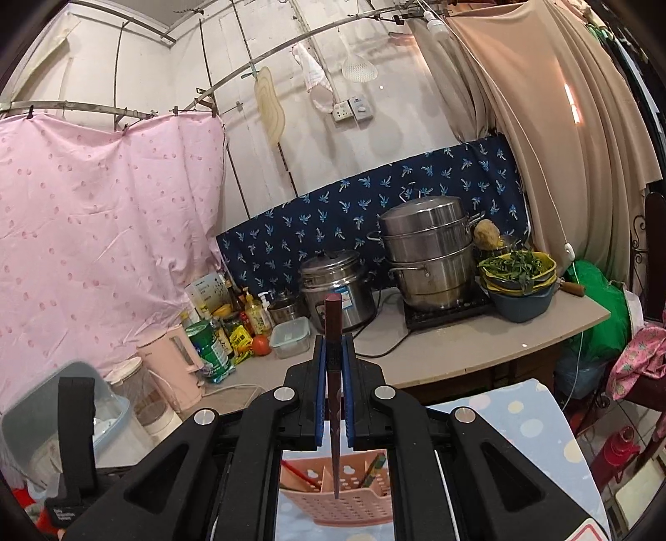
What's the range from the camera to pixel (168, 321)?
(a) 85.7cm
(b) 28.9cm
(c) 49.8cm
a

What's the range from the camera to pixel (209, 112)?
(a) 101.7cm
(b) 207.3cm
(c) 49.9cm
a

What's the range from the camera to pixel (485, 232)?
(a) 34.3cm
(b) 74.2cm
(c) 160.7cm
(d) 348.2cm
b

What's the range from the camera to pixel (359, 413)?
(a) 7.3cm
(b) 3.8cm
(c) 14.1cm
a

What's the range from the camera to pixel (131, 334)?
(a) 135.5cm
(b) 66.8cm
b

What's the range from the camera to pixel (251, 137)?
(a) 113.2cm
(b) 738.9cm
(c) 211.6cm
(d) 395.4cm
a

